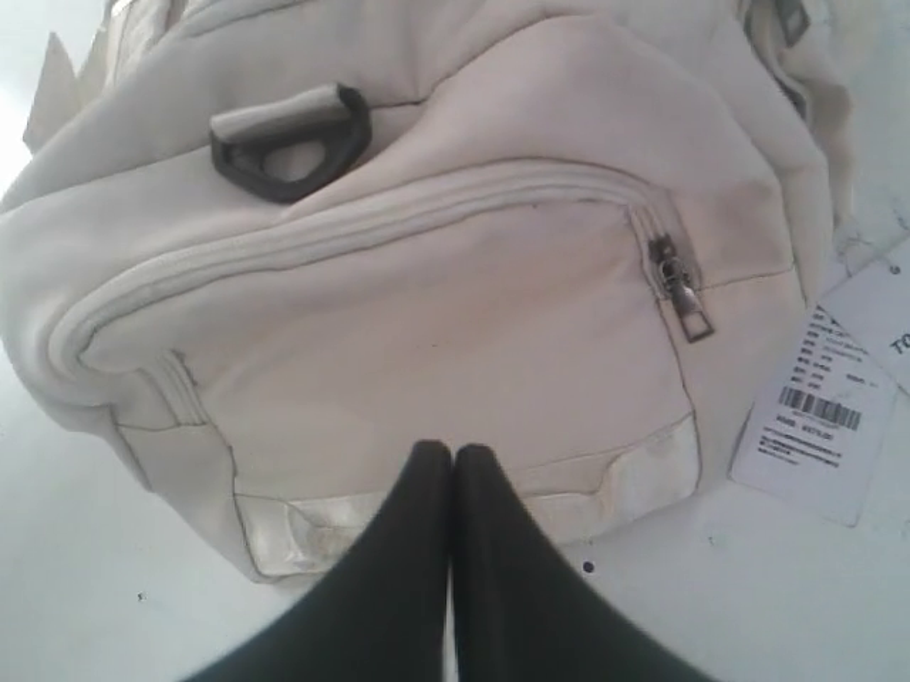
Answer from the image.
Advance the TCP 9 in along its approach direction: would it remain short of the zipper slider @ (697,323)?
No.
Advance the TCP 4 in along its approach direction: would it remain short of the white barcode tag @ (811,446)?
Yes.
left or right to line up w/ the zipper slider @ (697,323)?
Right.
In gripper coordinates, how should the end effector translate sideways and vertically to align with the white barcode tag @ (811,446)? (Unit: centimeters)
14.9 cm right, 8.2 cm down.
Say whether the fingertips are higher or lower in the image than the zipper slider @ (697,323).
Lower.
